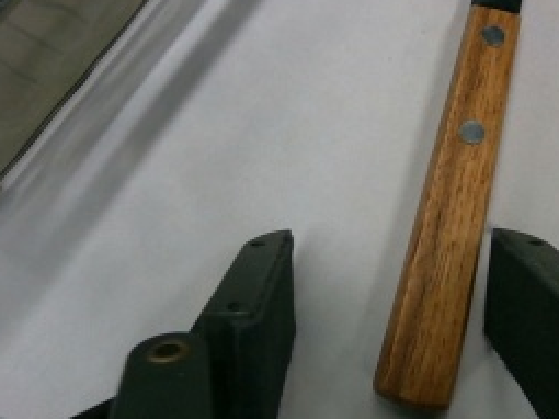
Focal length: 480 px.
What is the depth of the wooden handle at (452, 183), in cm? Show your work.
Real size ≈ 1.5 cm
Edge pixels: (426, 177), (490, 193)
Size in the image = √((490 − 426)² + (193 − 177)²) = 66 px
Distance = focal length × real size ÷ size in the image = 480 × 1.5 ÷ 66 = 10.9 cm
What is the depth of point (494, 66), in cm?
11.3
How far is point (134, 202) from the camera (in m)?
0.115
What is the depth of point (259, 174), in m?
0.117
